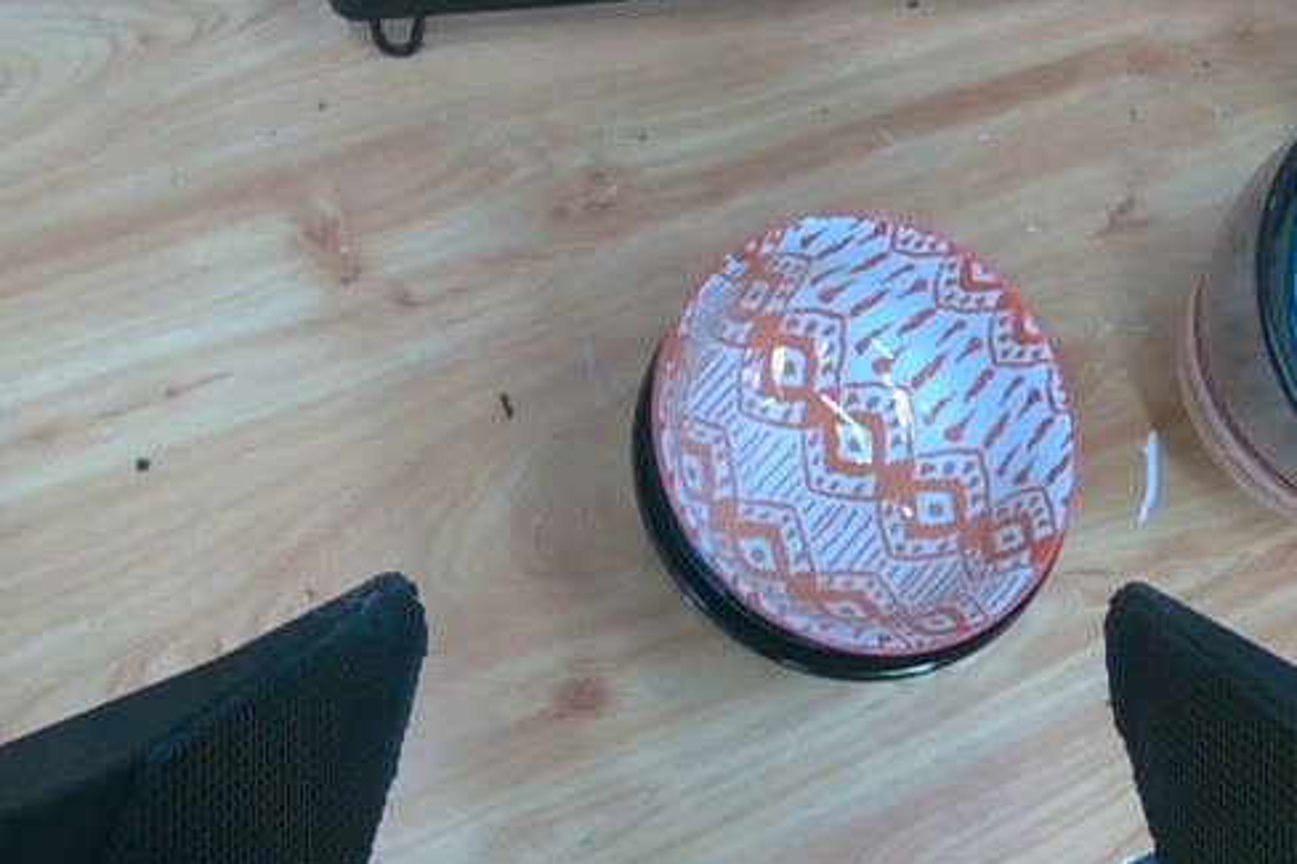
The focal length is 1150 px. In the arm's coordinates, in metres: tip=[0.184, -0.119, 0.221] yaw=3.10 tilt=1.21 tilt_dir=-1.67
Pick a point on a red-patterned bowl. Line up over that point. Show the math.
Red-patterned bowl: pixel (857, 384)
Where the gripper would land: (653, 742)
Error right in the picture ~ 0.053 m
Error up in the picture ~ 0.101 m
Picture right, in the arm's axes = (cos(yaw), sin(yaw)) = (cos(3.10), sin(3.10)) = (-0.999, 0.042)
Picture up, in the arm's axes = (-sin(yaw), cos(yaw)) = (-0.042, -0.999)
Move = error right * picture right + error up * picture up = 0.053 * (-0.999, 0.042) + 0.101 * (-0.042, -0.999) = (-0.057, -0.099) m
Goal = tip + move = (0.184, -0.119) + (-0.057, -0.099) = (0.127, -0.218) m
Distance to move = sqrt((-0.057)**2 + (-0.099)**2) = 0.114 m
Lined up to begin with (within 0.02 m)? 0.114 >= 0.02, so no
